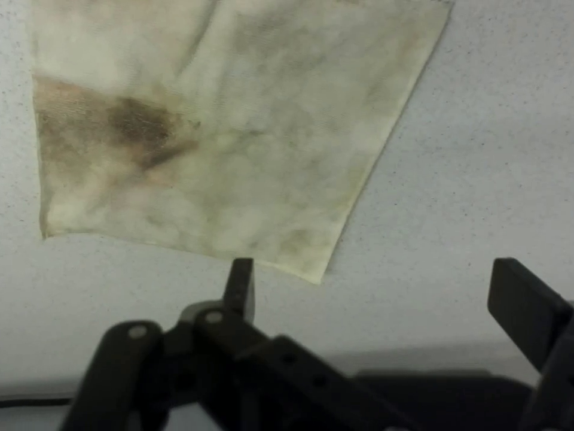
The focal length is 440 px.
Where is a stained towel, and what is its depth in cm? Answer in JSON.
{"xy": [236, 137], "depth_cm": 38.3}
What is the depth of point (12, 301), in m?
0.50
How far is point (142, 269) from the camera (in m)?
0.48
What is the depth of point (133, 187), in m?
0.41
